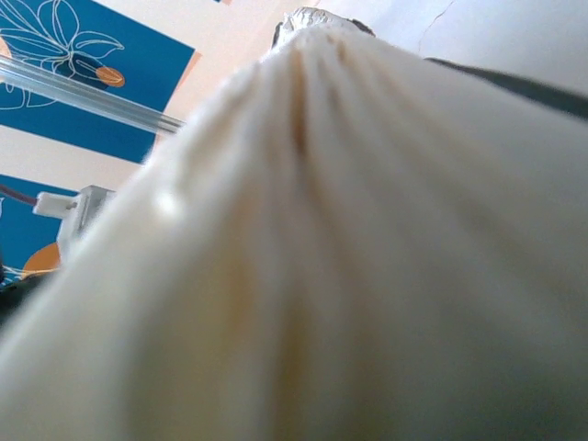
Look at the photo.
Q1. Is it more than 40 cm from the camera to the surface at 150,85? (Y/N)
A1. Y

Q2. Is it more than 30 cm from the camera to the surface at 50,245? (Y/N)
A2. Y

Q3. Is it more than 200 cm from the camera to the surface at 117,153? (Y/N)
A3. N

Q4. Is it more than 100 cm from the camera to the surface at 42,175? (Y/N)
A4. N

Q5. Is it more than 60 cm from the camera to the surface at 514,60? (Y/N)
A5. N

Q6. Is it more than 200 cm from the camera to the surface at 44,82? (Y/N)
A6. N

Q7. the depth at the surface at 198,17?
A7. approximately 65.5 cm

